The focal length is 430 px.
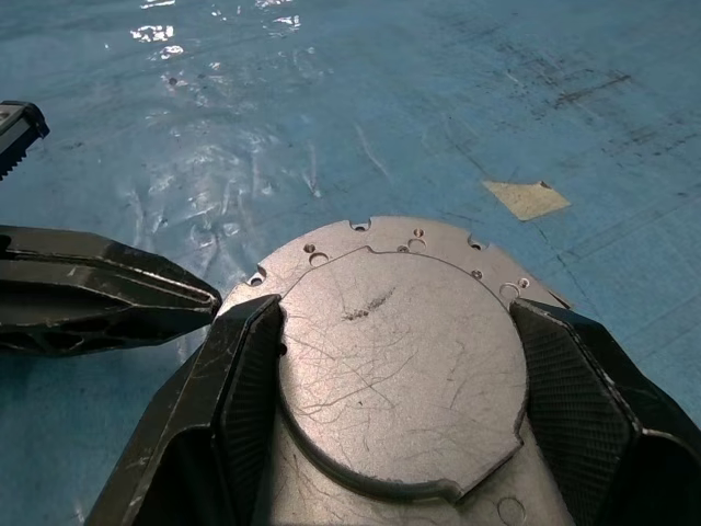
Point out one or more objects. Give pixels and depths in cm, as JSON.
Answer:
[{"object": "lid", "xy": [399, 373], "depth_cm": 8.8}]

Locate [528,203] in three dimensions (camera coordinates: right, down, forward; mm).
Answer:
(79, -26, 182)

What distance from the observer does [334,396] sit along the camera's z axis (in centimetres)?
8.6

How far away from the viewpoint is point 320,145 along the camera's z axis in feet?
0.703

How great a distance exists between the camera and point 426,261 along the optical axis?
0.355 ft

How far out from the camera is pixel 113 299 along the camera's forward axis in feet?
0.324

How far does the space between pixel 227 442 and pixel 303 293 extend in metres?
0.044

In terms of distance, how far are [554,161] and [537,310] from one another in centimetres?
13.4

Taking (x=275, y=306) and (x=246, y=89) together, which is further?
(x=246, y=89)

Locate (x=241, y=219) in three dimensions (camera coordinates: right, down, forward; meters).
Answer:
(-0.044, -0.019, 0.186)

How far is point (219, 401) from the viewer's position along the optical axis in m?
0.066

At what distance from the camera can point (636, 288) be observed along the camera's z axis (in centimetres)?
15.4

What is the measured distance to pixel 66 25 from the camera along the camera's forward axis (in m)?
0.319

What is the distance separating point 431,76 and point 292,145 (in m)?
0.098

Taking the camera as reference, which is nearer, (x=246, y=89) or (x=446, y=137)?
(x=446, y=137)

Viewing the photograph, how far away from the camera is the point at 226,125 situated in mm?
228

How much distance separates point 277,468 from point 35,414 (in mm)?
101

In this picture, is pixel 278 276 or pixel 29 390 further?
pixel 29 390
